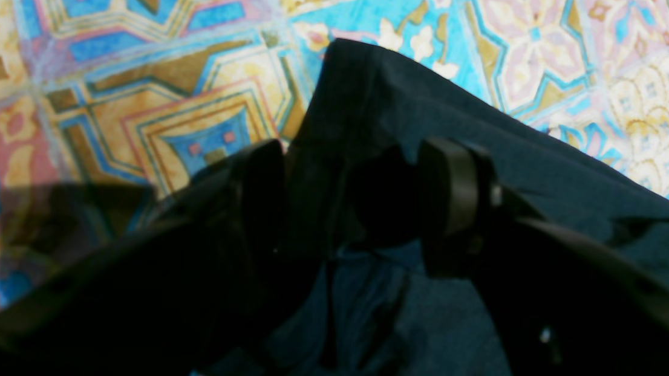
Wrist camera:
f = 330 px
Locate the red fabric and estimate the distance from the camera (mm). The camera can't see the red fabric from here.
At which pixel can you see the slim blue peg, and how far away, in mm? I don't see a slim blue peg.
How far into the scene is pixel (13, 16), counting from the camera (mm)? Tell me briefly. Its depth is about 114 millimeters.
